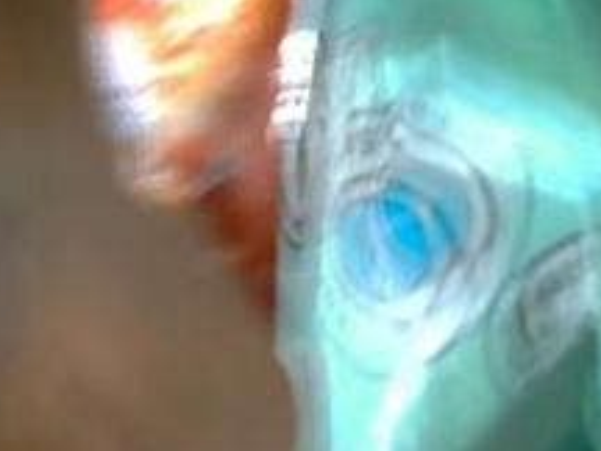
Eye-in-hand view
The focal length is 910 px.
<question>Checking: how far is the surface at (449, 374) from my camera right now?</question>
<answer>2.7 inches</answer>
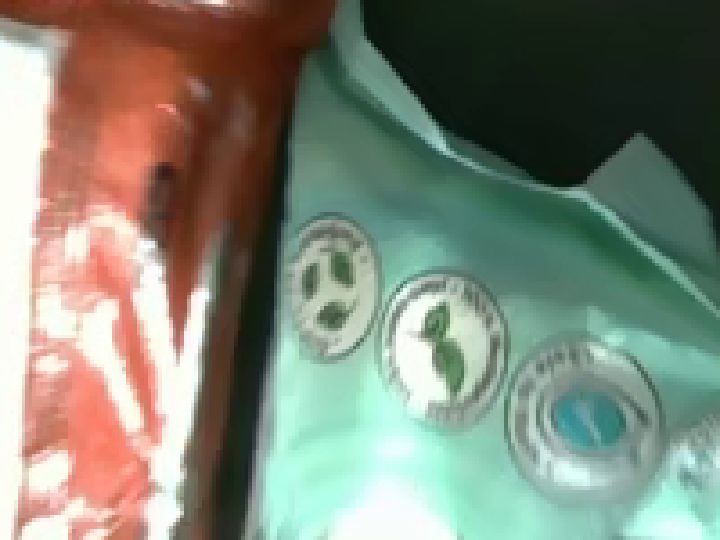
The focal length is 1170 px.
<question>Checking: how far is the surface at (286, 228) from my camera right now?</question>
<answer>5.2 inches</answer>
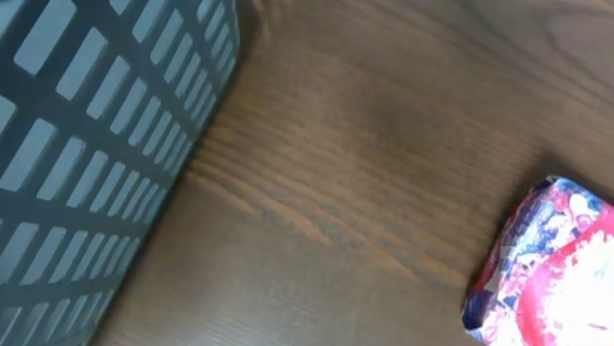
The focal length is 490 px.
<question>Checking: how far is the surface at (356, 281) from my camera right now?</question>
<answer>14.6 inches</answer>
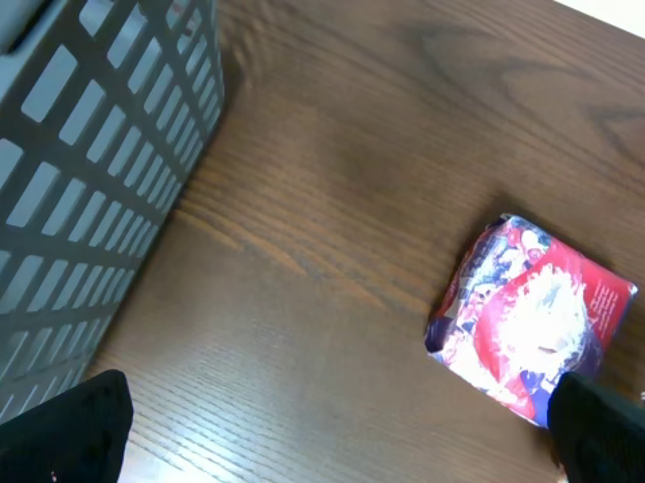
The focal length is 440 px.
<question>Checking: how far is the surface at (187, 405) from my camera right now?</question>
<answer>14.2 inches</answer>
